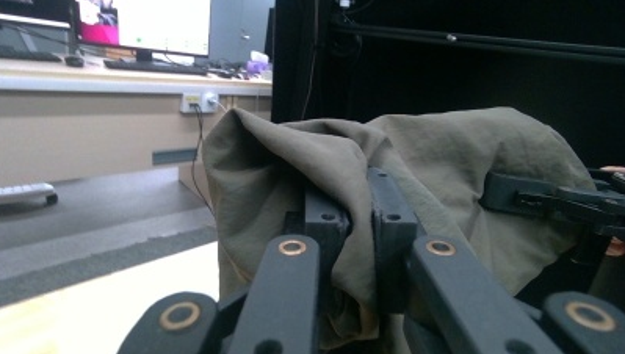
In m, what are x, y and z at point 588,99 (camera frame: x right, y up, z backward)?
(0.832, 0.234, -1.018)

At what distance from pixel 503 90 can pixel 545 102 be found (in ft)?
0.45

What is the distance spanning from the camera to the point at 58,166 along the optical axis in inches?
50.88

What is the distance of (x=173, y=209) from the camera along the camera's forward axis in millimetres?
1856

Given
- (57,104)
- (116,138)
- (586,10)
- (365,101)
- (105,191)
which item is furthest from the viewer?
(105,191)

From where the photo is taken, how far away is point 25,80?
1120mm

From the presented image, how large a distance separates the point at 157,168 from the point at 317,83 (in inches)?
32.70

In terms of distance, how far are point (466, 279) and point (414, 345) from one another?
0.072ft

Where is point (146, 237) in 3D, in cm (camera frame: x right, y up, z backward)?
(-77.5, -28.1, -157.9)

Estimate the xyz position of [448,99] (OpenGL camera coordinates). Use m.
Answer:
(0.532, 0.303, -1.325)

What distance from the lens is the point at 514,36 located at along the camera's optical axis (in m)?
1.11

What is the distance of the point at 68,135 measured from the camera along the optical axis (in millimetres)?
1270

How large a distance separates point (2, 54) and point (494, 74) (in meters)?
1.83

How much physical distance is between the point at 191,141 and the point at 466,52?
122.8cm

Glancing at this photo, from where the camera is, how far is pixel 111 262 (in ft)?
4.54

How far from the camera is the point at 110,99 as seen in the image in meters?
1.31

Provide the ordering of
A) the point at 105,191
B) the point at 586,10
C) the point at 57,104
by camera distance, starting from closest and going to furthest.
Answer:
the point at 586,10, the point at 57,104, the point at 105,191

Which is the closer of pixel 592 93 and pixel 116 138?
pixel 592 93

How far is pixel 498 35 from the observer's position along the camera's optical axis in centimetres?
114.5

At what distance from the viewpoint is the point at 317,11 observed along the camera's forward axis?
1430mm

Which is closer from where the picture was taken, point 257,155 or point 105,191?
point 257,155

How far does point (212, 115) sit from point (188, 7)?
2.039 ft

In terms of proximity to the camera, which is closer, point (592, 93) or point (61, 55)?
point (592, 93)
